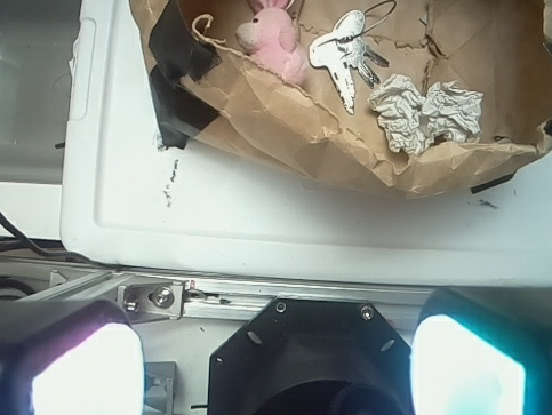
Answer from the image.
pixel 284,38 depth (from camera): 9.6 in
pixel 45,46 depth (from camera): 11.6 in
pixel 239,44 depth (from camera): 10.9 in
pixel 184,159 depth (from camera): 11.1 in
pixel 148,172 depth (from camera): 11.1 in
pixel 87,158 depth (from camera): 11.0 in
